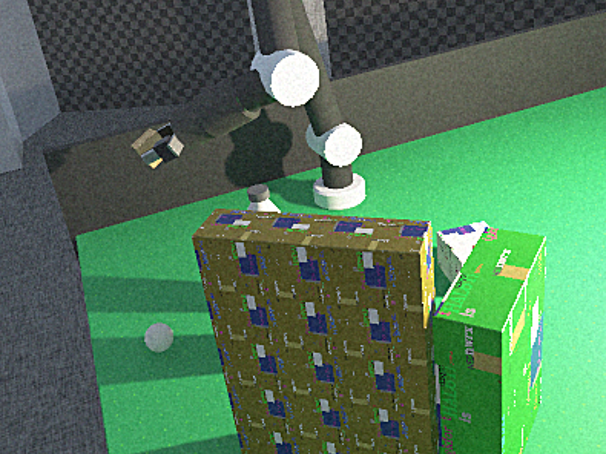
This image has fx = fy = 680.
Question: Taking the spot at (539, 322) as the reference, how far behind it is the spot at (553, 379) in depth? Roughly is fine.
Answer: 11cm.

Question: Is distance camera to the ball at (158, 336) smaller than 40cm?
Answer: No.

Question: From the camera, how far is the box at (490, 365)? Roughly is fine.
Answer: 60cm.

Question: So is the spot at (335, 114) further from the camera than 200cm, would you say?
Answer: No.

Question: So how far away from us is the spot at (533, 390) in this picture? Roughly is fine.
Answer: 75cm.

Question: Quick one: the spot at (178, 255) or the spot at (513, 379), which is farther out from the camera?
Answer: The spot at (178, 255).

